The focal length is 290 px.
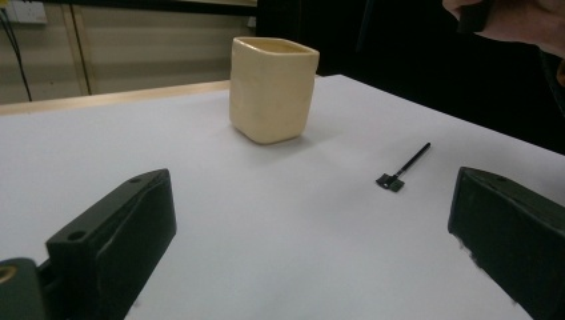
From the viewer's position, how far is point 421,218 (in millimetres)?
277

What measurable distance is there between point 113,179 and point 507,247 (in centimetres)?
28.4

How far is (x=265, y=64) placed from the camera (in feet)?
0.976

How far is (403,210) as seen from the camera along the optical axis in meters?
0.284

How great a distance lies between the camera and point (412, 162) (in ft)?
1.204

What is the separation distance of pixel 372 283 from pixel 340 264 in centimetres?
2.5

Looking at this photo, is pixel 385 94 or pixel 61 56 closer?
pixel 385 94

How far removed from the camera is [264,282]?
0.636 ft

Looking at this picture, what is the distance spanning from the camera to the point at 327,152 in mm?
362

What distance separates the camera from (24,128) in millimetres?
311

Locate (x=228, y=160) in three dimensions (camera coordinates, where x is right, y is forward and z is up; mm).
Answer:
(-59, 315, 0)

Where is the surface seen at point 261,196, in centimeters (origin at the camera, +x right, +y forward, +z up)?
(-2.0, 27.1, -3.4)

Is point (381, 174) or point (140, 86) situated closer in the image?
point (381, 174)

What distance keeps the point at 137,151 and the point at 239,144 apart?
4.34 inches

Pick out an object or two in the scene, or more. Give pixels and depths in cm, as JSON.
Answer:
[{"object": "cup", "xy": [272, 90], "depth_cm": 31.1}, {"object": "small black brush", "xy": [403, 168], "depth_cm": 34.7}]

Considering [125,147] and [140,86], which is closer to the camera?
[125,147]

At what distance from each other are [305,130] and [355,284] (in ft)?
0.815

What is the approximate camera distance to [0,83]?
3.585 ft
